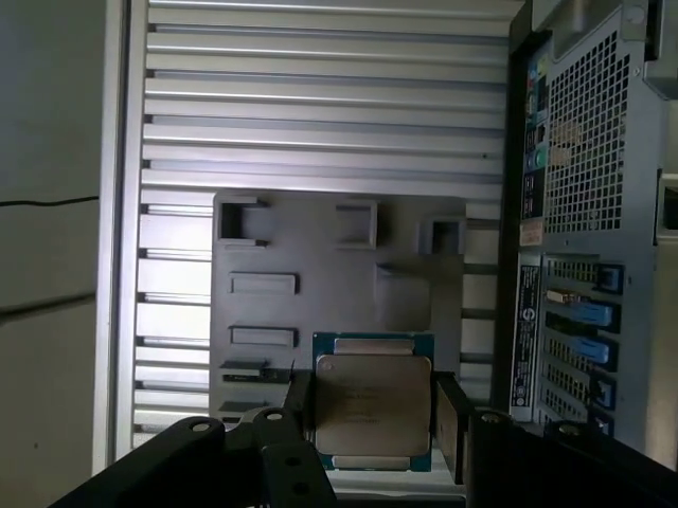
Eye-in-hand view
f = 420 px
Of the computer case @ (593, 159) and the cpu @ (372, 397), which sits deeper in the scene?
computer case

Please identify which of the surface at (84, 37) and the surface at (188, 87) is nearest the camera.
surface at (188, 87)

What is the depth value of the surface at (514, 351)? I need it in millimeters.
348

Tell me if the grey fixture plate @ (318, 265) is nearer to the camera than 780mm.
Yes.

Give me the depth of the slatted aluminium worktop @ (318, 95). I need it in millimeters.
365

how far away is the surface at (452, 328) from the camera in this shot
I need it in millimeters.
364

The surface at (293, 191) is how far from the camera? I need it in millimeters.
364

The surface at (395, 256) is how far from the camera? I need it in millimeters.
362

